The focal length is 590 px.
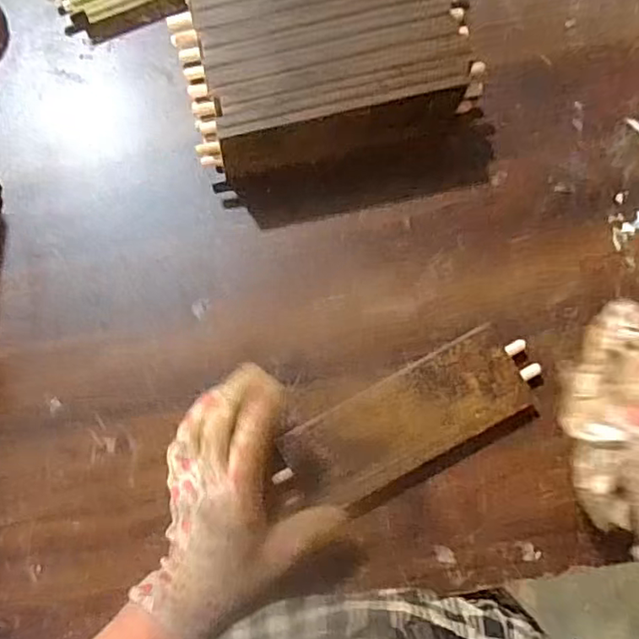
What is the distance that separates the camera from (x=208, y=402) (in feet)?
1.257

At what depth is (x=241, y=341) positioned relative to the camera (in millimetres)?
456

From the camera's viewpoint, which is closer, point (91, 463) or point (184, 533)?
point (184, 533)

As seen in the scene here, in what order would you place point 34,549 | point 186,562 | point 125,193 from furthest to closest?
point 125,193, point 34,549, point 186,562

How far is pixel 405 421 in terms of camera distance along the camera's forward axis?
1.418 ft

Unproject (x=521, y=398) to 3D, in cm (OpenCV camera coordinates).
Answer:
(14.0, 5.9, 44.8)

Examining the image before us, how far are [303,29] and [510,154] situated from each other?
0.606 feet

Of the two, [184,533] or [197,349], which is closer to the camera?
[184,533]

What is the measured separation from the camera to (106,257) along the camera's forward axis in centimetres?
46.1

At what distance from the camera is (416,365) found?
0.444 m

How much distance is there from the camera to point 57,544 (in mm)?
411

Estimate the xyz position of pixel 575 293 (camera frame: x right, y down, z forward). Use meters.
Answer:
(0.185, -0.017, 0.480)

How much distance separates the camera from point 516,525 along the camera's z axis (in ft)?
1.442

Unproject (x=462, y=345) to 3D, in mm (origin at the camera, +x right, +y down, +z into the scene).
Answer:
(100, 21, 451)

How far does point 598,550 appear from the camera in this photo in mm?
439

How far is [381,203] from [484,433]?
0.623 ft

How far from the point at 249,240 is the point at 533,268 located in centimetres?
21.6

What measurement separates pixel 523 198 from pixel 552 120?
0.067 metres

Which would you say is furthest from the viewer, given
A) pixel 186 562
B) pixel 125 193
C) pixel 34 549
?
pixel 125 193

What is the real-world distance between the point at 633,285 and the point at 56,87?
1.568ft

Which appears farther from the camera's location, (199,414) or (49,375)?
(49,375)

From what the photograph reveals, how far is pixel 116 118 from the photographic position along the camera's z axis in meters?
0.484

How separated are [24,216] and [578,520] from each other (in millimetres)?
477
